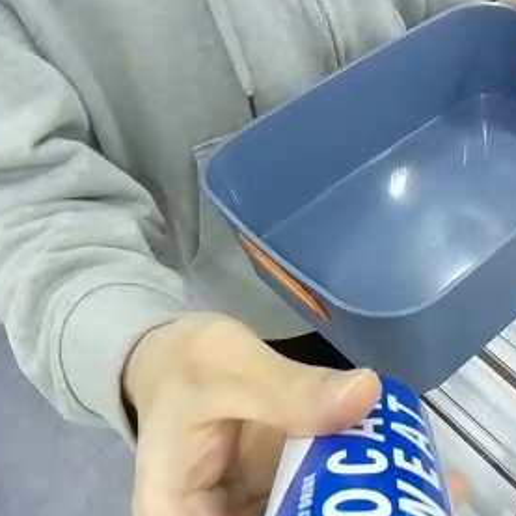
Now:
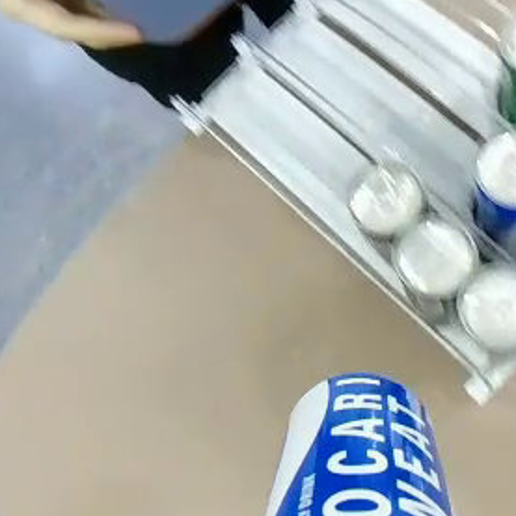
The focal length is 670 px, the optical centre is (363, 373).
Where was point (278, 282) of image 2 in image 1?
out of view
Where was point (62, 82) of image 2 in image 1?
hidden
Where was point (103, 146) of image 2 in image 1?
hidden
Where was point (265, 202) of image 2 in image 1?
hidden
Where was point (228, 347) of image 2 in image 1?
out of view
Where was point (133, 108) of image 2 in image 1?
hidden
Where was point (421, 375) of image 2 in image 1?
out of view
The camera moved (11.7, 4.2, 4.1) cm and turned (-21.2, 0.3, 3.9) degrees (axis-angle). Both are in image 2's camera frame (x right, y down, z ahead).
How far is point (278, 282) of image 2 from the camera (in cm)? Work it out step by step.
Same point in image 1: out of view, so can't triangulate
Depth: about 56.5 cm
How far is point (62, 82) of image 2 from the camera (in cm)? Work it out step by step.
Same point in image 1: hidden, so can't triangulate
Depth: about 167.6 cm
